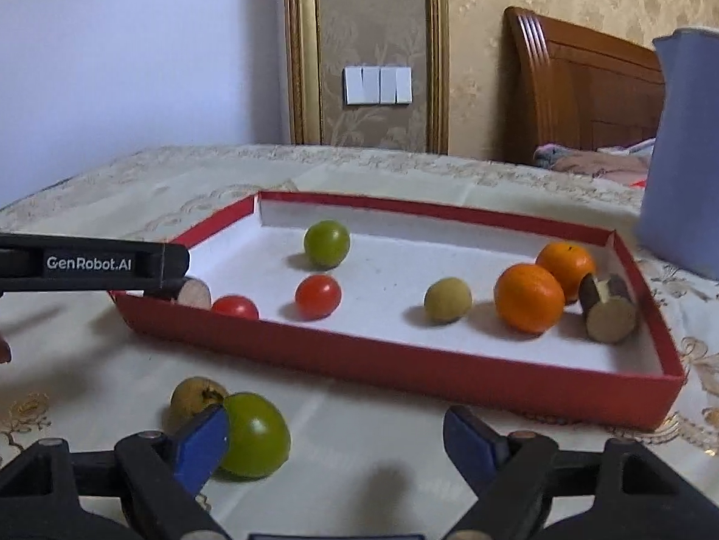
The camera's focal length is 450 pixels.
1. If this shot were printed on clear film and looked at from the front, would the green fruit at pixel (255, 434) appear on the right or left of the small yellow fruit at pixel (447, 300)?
left
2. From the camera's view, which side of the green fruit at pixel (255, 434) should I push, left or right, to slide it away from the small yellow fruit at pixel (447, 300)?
right
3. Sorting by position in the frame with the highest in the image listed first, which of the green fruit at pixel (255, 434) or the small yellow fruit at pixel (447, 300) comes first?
the small yellow fruit
